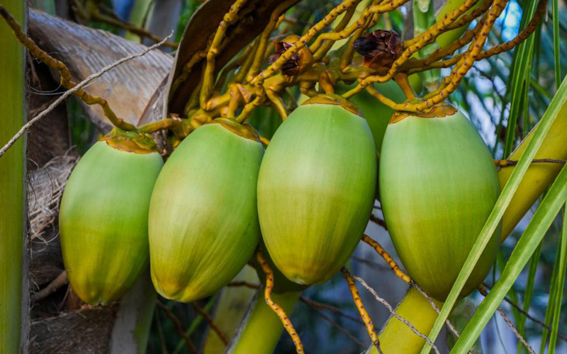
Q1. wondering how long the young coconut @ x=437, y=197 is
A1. 219mm

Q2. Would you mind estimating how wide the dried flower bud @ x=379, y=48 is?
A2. 50mm

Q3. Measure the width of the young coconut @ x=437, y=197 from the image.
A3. 137mm

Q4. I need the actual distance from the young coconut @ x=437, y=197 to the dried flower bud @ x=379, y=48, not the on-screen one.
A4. 239mm

